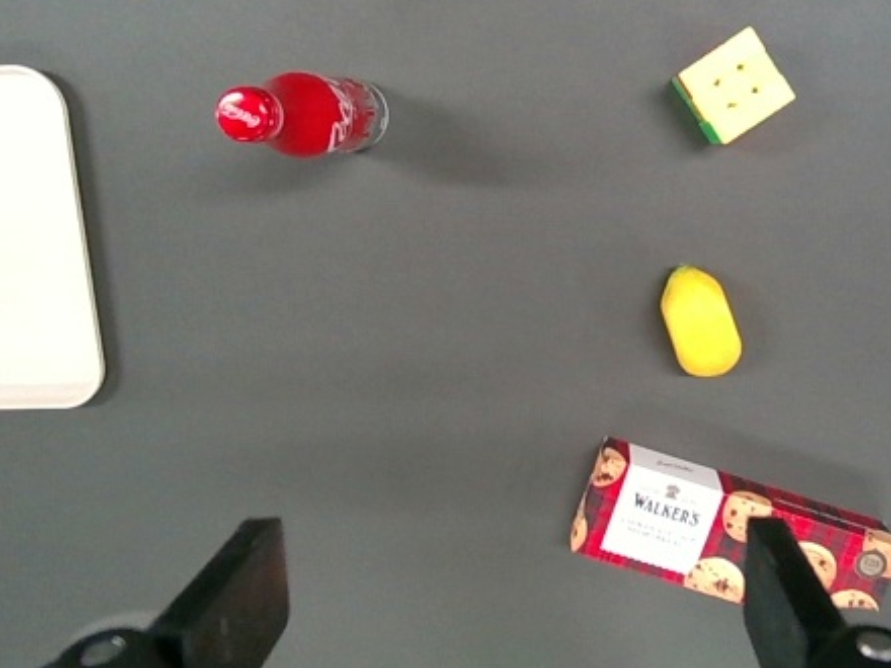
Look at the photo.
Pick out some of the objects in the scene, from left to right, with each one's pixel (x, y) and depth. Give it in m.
- red bottle: [292, 114], 0.406 m
- yellow mango: [695, 308], 0.537 m
- yellow sponge: [734, 88], 0.497 m

